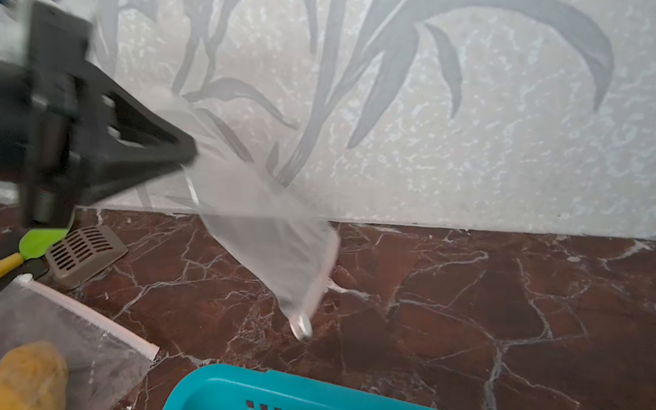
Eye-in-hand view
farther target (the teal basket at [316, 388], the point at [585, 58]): the point at [585, 58]
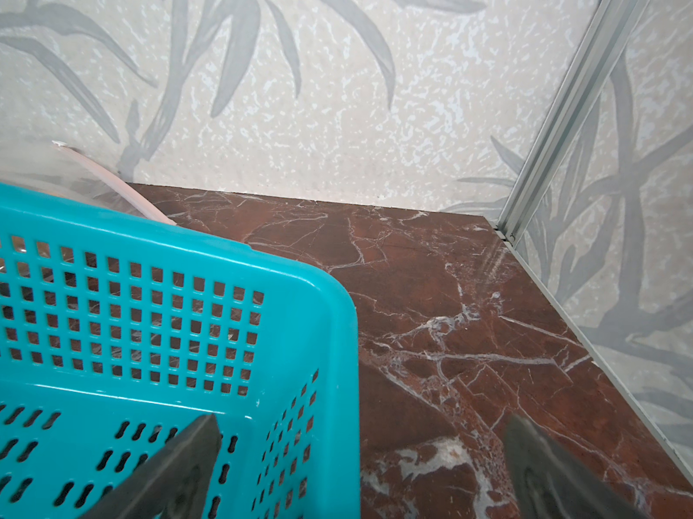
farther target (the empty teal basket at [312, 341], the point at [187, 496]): the empty teal basket at [312, 341]
